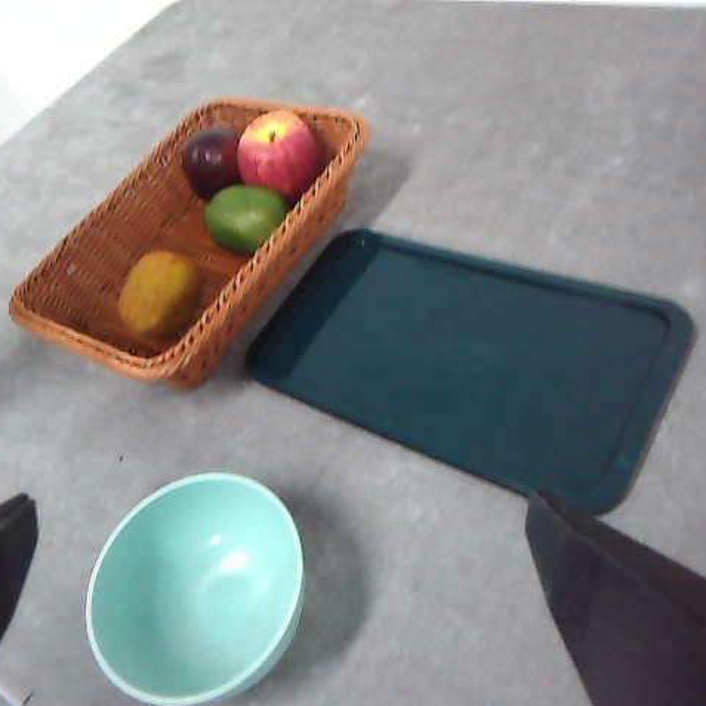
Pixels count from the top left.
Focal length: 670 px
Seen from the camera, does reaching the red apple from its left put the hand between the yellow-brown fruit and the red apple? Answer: yes
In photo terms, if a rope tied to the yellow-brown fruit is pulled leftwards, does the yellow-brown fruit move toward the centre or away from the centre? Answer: away from the centre
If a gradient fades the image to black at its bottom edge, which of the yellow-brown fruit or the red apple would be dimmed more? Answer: the yellow-brown fruit
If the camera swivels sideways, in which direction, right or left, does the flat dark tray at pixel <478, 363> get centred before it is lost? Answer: right
